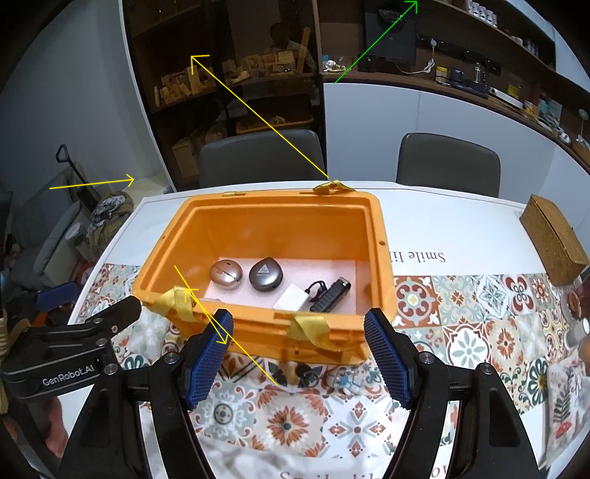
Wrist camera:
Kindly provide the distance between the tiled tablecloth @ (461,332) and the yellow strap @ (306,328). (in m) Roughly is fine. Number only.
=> 0.29
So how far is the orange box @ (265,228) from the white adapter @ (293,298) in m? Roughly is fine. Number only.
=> 0.12
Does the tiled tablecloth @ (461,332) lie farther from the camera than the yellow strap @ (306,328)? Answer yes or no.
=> Yes
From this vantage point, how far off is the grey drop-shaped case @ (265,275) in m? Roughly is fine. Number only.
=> 0.35
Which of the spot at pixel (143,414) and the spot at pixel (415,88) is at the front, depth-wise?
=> spot at pixel (143,414)
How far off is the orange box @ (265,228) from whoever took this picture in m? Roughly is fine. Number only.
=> 0.35
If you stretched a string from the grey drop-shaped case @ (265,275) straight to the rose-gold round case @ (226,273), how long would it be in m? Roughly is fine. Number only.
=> 0.07
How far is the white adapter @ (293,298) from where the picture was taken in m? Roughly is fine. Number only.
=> 0.31
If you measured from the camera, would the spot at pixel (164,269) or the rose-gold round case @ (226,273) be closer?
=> spot at pixel (164,269)
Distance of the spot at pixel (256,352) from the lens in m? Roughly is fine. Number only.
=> 0.30
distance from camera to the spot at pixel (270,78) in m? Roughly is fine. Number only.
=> 0.76
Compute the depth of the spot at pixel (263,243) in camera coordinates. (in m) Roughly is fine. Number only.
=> 0.38
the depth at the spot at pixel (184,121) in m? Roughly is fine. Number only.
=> 1.05
